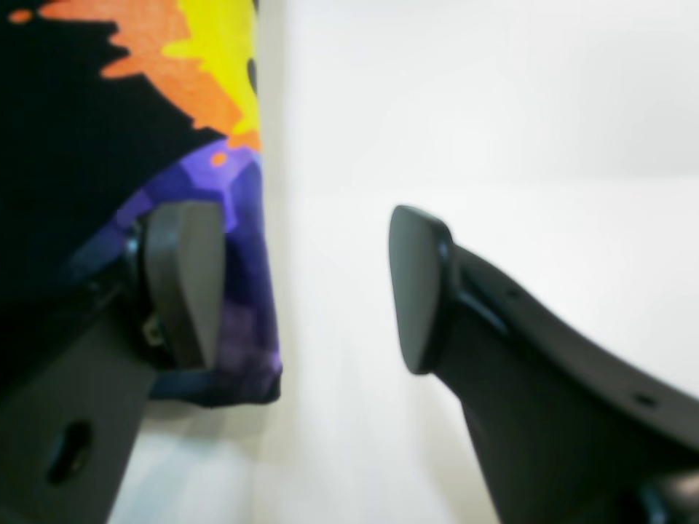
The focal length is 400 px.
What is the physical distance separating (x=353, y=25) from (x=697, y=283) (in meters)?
0.219

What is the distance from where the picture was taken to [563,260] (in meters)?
0.211

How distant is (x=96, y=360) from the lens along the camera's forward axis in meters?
0.067

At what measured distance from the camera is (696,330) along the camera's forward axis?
0.222 m

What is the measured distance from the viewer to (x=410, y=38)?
0.206 meters

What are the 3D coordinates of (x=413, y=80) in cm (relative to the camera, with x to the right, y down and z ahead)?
(3.1, -9.1, 20.6)

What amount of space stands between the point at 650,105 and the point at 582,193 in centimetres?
6.1

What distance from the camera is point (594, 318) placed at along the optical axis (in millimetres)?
212

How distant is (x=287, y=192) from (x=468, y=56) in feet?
0.385

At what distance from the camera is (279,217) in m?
0.187

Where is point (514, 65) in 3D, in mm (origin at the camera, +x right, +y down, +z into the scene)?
(83, -101, 215)

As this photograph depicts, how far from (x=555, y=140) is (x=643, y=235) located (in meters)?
0.066

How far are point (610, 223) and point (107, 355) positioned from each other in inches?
9.13

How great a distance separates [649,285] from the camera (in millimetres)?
218

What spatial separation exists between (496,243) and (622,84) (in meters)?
0.109

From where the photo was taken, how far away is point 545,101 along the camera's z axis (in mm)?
216

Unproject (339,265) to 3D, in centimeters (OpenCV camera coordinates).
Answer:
(-0.5, 0.2, 19.2)

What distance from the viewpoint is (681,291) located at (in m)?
0.221
